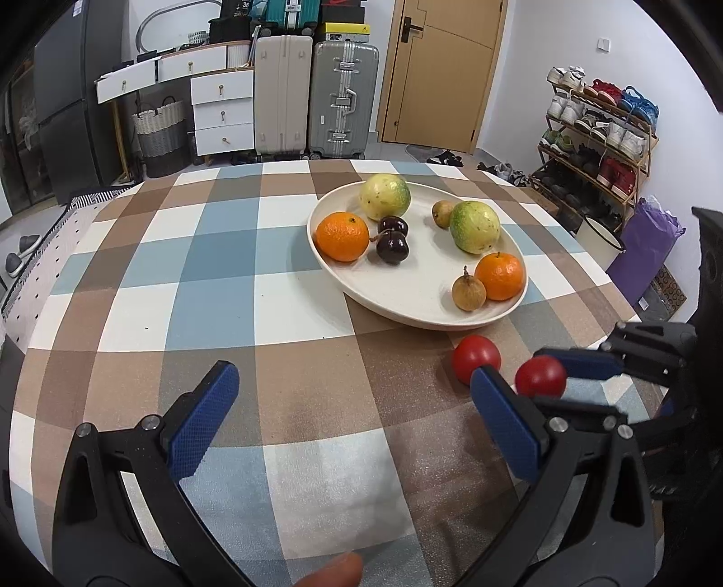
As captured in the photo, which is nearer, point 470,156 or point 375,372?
point 375,372

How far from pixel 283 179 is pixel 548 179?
5.197 ft

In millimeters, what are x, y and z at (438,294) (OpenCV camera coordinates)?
(66, 9, 212)

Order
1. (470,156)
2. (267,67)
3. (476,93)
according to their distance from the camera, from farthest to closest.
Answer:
(470,156), (476,93), (267,67)

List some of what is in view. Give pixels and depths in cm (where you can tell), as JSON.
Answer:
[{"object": "loose tomato", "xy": [476, 357], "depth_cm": 14.6}, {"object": "plate", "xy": [407, 319], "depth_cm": 16.2}, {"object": "shoe rack", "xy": [607, 146]}, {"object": "held tomato", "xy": [540, 376], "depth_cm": 11.1}]

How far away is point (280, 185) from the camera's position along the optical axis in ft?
1.041

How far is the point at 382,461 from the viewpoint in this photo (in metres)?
0.123

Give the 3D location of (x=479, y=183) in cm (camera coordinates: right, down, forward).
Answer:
(20.9, -16.7, 41.1)

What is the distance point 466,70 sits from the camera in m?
1.541

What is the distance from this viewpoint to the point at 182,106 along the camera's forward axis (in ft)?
3.665

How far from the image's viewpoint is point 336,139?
1.391 metres

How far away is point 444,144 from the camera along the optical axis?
2.022 meters

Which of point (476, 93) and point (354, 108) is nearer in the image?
point (354, 108)

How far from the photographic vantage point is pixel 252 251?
228 mm

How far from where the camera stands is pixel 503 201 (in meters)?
0.375

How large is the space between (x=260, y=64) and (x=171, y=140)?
2.121 ft

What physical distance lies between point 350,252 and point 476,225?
0.115 meters

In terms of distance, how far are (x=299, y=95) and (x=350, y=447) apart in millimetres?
1528
